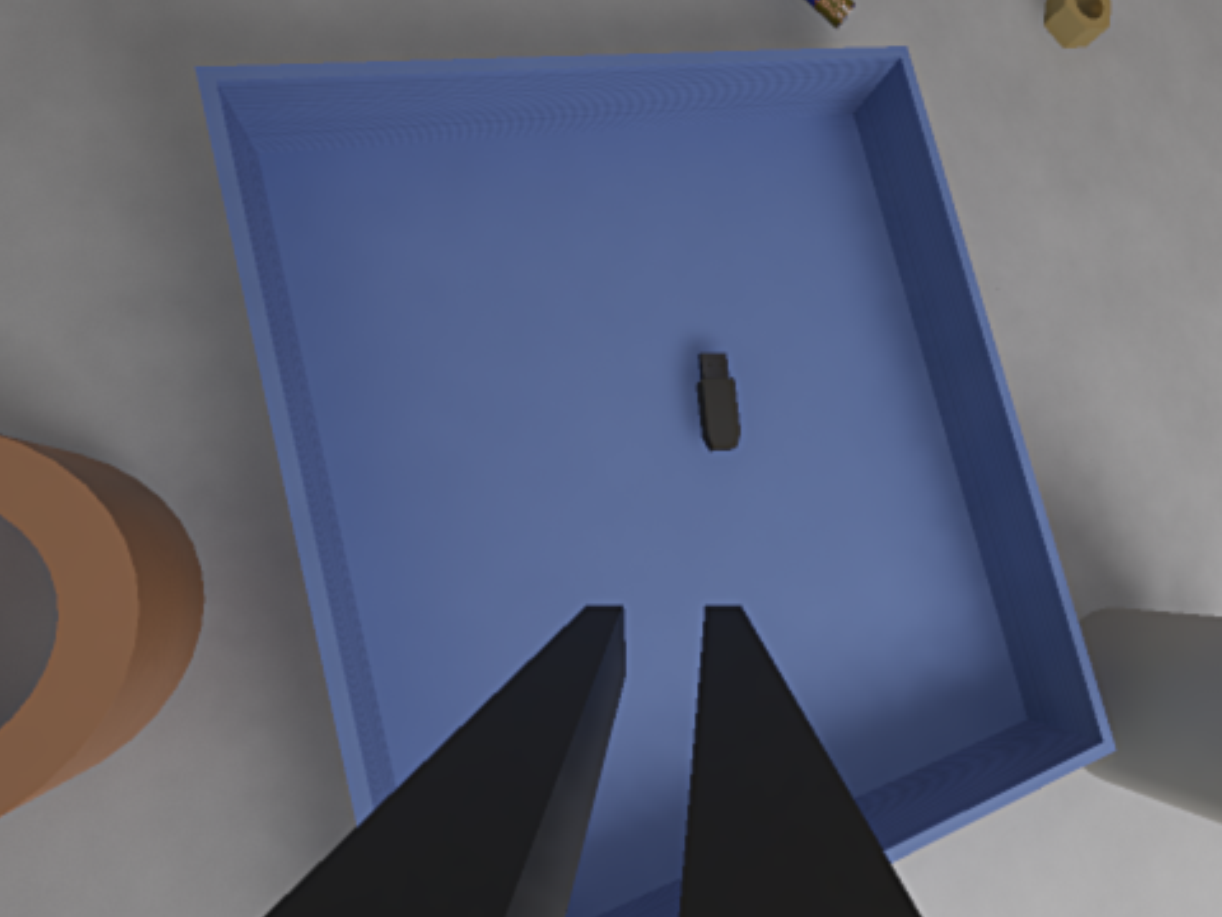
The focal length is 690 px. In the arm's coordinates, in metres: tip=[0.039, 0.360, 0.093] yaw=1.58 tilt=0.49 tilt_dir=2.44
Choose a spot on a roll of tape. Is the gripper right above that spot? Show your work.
Roll of tape: at (103, 630)
Going straight down, the gripper lands at: (572, 593)
Error right in the image ≈ -0.132 m
Error up in the image ≈ -0.005 m
Image right, in the arm's axes = (cos(yaw), sin(yaw)) = (cos(1.58), sin(1.58)) = (-0.009, 1.000)
Image up, in the arm's axes = (-sin(yaw), cos(yaw)) = (-1.000, -0.009)
Move = error right × image right + error up × image up = -0.132 × (-0.009, 1.000) + (-0.005) × (-1.000, -0.009) = (0.006, -0.132) m
Target = tip + move = (0.039, 0.360) + (0.006, -0.132) = (0.045, 0.228) m
Length of the move = √(0.006² + (-0.132)²) = 0.132 m
Lined up (within 0.02 m)? 0.132 ≥ 0.02, so no
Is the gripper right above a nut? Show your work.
Nut: at (1067, 19)
Going straight down, the gripper lands at: (572, 593)
Error right in the image ≈ 0.270 m
Error up in the image ≈ 0.318 m
Image right, in the arm's axes = (cos(yaw), sin(yaw)) = (cos(1.58), sin(1.58)) = (-0.009, 1.000)
Image up, in the arm's axes = (-sin(yaw), cos(yaw)) = (-1.000, -0.009)
Move = error right × image right + error up × image up = 0.270 × (-0.009, 1.000) + 0.318 × (-1.000, -0.009) = (-0.320, 0.267) m
Target = tip + move = (0.039, 0.360) + (-0.320, 0.267) = (-0.281, 0.627) m
Length of the move = √((-0.320)² + 0.267²) = 0.417 m
Lined up (within 0.02 m)? 0.417 ≥ 0.02, so no
